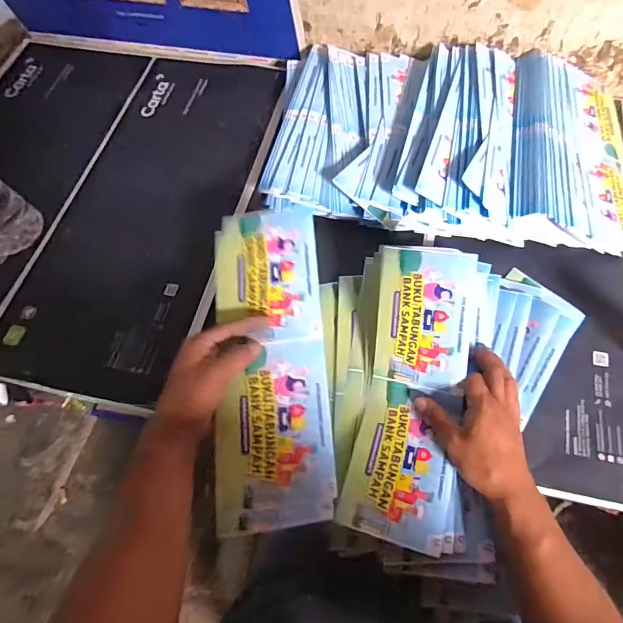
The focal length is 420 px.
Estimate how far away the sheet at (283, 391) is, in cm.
43.8
